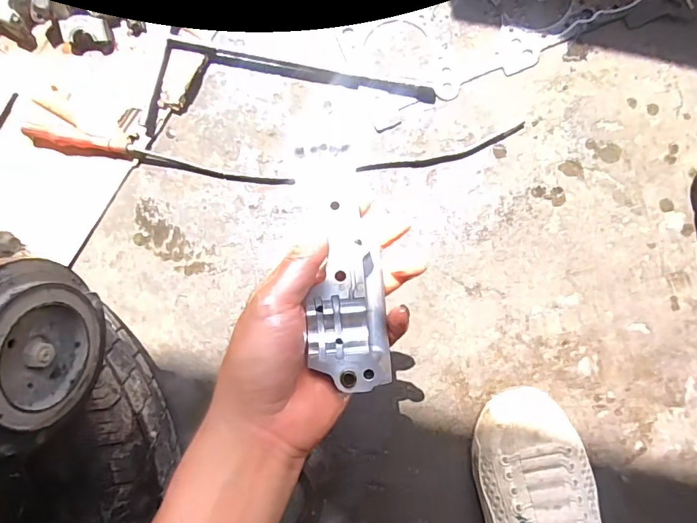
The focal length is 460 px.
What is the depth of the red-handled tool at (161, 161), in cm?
48.5
